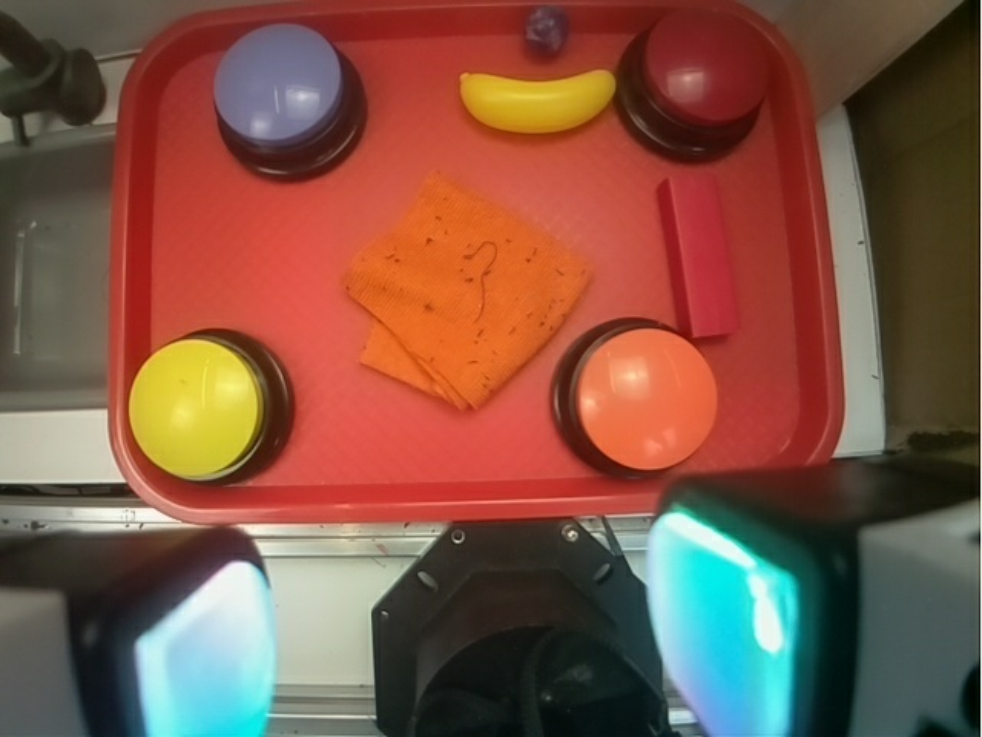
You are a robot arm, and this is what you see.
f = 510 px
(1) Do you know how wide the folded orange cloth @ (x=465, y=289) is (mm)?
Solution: I'd say 118 mm.
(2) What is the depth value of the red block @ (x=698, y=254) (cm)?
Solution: It's roughly 28.4 cm from the lens.
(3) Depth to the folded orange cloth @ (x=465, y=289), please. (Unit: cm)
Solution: Depth: 29.1 cm.
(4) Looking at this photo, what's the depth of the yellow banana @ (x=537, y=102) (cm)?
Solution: It's about 28.7 cm away.
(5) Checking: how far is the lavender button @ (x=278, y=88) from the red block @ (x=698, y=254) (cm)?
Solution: Just about 25.8 cm.
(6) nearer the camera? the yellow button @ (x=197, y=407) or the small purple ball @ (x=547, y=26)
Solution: The yellow button is closest.
